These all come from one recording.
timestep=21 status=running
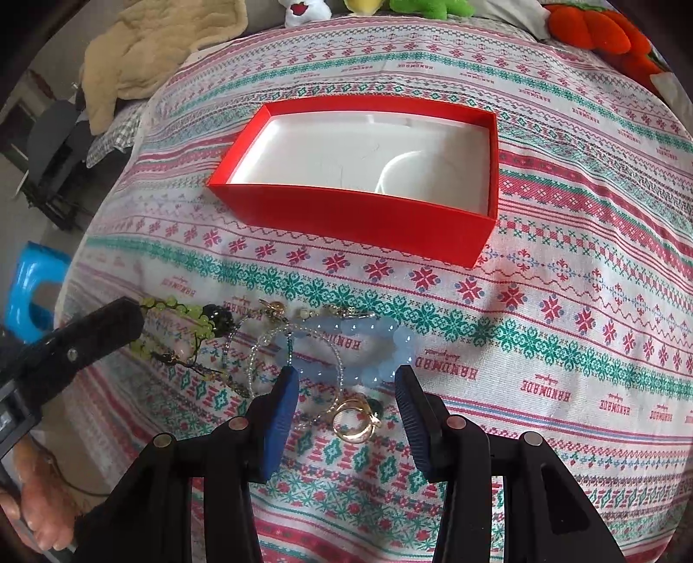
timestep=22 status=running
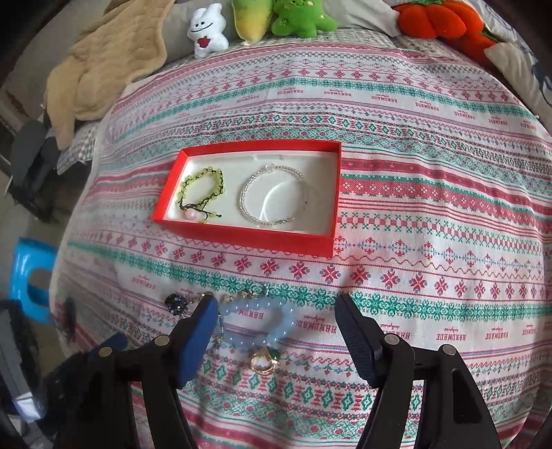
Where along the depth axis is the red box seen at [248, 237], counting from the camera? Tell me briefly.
Close to 7.0 inches.
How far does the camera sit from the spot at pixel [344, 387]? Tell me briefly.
5.7 inches.
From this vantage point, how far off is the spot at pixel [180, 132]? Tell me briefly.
Roughly 11.2 inches from the viewpoint.
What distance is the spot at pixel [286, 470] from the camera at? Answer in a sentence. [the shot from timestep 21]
It's 5.1 inches away.
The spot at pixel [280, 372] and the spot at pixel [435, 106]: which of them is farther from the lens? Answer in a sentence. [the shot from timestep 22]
I think the spot at pixel [435, 106].
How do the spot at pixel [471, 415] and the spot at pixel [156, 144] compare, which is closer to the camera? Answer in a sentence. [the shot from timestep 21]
The spot at pixel [471, 415] is closer.
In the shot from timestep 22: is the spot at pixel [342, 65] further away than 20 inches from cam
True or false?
False
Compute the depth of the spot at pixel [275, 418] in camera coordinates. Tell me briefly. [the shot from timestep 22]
5.7 inches.
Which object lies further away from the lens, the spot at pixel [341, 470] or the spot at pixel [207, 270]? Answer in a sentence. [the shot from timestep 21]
The spot at pixel [207, 270] is further.
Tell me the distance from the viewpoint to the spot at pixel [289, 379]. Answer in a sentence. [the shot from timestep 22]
The depth is 6.4 inches.
